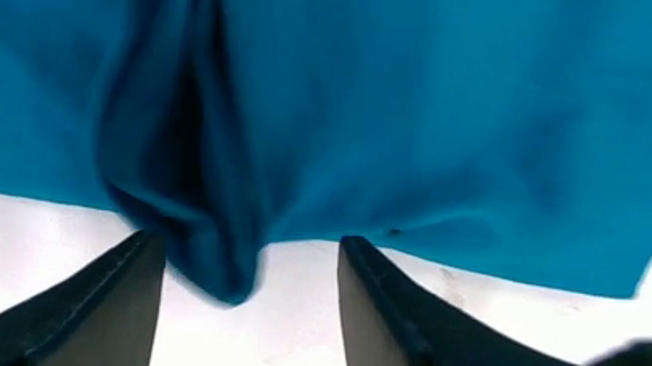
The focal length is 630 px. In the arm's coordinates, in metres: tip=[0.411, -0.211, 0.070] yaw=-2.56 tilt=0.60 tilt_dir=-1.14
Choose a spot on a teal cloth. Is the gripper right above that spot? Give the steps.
Teal cloth: pixel (439, 20)
Spot straight below the gripper: (245, 214)
Offset right in the image ≈ 0.051 m
Offset up in the image ≈ 0.052 m
Image right, in the arm's axes = (cos(yaw), sin(yaw)) = (cos(-2.56), sin(-2.56)) = (-0.836, -0.549)
Image up, in the arm's axes = (-sin(yaw), cos(yaw)) = (0.549, -0.836)
Move = offset right · image right + offset up · image up = 0.051 · (-0.836, -0.549) + 0.052 · (0.549, -0.836) = (-0.014, -0.071) m
Target = tip + move = (0.411, -0.211) + (-0.014, -0.071) = (0.397, -0.282) m
Length of the move = √((-0.014)² + (-0.071)²) = 0.072 m
Lined up (within 0.02 m)? 0.072 ≥ 0.02, so no
